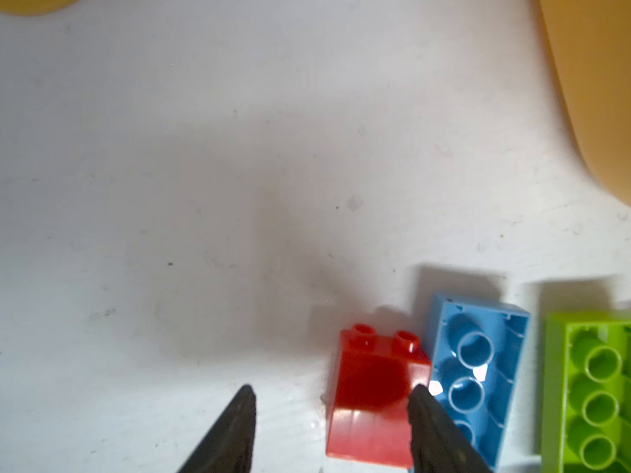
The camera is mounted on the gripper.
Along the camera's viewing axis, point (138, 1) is 105mm out.
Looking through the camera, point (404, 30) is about 101mm away.
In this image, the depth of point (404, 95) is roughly 103mm.
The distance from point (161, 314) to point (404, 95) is 119mm.
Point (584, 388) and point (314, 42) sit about 154mm from each other.
